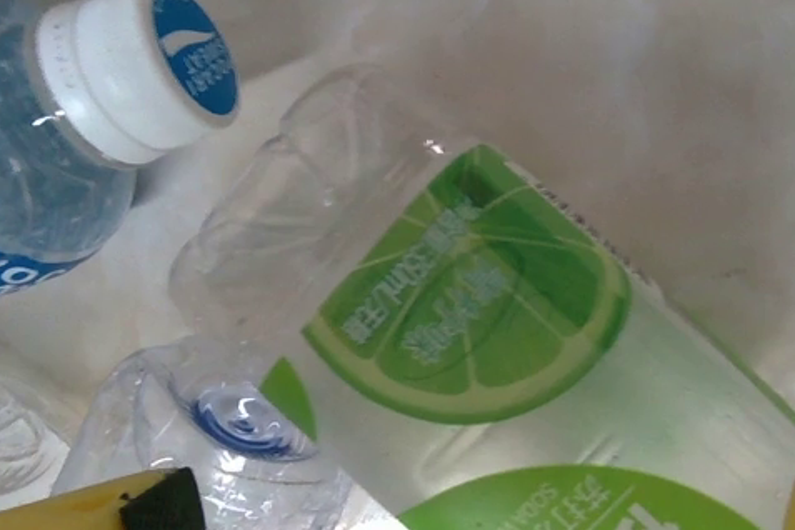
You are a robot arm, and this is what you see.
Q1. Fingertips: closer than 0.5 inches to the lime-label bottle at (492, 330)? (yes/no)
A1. no

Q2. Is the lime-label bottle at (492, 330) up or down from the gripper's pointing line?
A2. up

